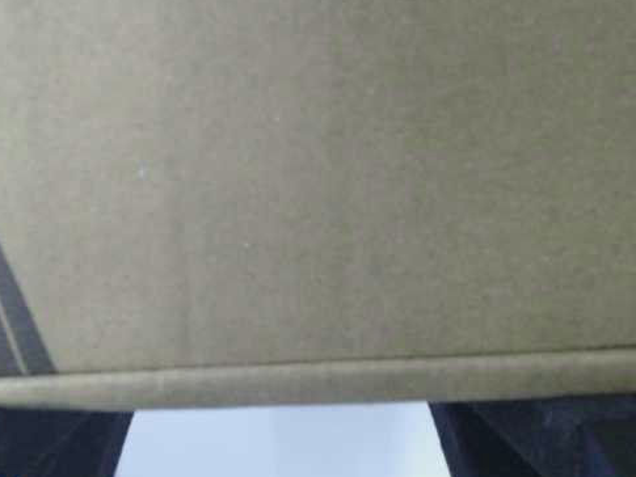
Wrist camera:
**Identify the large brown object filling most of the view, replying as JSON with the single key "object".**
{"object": "cardboard box"}

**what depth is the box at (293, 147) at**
8.6 centimeters

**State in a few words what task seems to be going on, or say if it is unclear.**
Unclear; possibly handling a cardboard box

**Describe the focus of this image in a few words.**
Soft and slightly blurry

